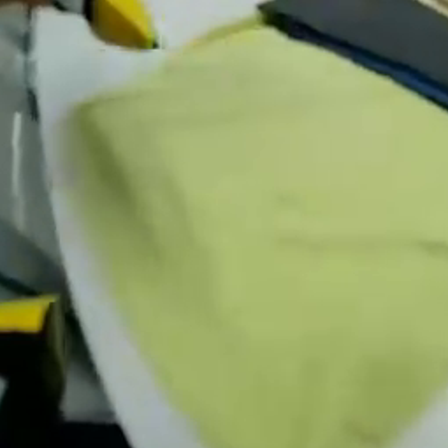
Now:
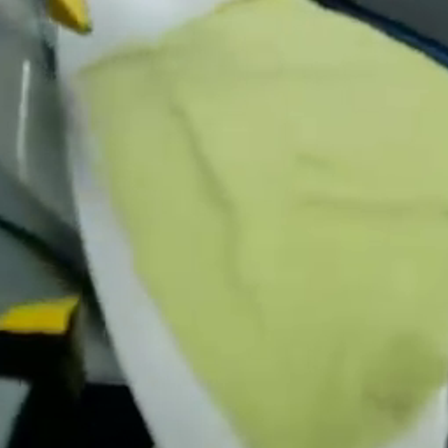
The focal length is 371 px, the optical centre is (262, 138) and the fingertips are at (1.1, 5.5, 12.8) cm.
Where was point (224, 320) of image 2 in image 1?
[203, 358]
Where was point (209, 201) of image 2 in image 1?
[189, 245]
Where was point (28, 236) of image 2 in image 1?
[18, 285]
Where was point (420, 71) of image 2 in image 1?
[390, 98]
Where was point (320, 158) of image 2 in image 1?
[293, 197]
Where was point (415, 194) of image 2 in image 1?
[385, 228]
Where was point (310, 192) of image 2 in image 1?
[284, 232]
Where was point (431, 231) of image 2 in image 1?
[402, 264]
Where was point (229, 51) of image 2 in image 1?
[203, 93]
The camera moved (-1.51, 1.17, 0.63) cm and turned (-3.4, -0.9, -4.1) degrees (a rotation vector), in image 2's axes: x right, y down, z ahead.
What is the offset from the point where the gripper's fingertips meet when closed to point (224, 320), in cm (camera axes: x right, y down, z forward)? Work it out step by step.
Same point in image 1: (203, 358)
Lens distortion: too large to triangulate
Depth by eye: about 15.4 cm
Right of the camera: about -1.7 cm
Down from the camera: about 8.3 cm
Offset = (right, down, depth) - fingertips = (-1.7, 8.3, 15.4) - (1.1, 5.5, 12.8) = (-2.8, 2.8, 2.6) cm
Between the fingers? no
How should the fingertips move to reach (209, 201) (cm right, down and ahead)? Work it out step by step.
Same point in image 1: (189, 245)
Lens distortion: too large to triangulate
Depth by eye: about 20.3 cm
Right of the camera = (x - centre x) * depth / focal length = (209 - 262) * 20.3 / 371 = -2.9 cm
Down from the camera = (y - centre y) * depth / focal length = (201 - 138) * 20.3 / 371 = 3.4 cm
Offset = (right, down, depth) - fingertips = (-2.9, 3.4, 20.3) - (1.1, 5.5, 12.8) = (-4.0, -2.1, 7.5) cm
Between the fingers? no
